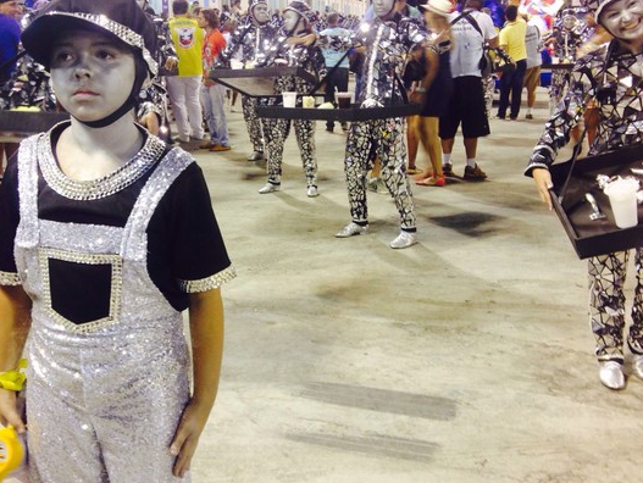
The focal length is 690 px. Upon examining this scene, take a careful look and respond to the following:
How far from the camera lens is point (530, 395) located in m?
3.10

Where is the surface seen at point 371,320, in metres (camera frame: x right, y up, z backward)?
(0.29, -0.45, -3.95)

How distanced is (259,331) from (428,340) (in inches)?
36.4

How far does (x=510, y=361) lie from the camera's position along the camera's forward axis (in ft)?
11.2

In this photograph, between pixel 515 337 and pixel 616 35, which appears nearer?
pixel 616 35

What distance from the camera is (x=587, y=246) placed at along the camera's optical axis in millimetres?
2366

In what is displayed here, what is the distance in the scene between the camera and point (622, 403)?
3.05 meters

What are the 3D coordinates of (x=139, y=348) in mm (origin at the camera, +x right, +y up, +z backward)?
(-366, -215, -1387)

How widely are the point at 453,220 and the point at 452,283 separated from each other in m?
1.63

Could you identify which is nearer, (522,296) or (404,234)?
(522,296)

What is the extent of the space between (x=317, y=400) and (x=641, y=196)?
158 cm

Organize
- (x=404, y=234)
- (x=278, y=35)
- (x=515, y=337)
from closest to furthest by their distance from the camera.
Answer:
(x=515, y=337) < (x=404, y=234) < (x=278, y=35)

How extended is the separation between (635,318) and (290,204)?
3.81m

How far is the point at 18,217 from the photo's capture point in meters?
1.42

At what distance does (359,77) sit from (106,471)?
13.6ft

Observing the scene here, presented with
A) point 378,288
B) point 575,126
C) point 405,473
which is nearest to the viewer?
point 405,473

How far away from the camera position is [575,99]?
2.95 meters

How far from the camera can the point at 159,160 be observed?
4.59ft

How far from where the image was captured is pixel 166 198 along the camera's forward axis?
4.47ft

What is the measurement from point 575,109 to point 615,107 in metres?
0.16

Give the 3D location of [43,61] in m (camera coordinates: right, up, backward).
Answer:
(-0.57, 0.37, -1.39)

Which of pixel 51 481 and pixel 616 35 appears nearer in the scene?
pixel 51 481

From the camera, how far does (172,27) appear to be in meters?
9.03
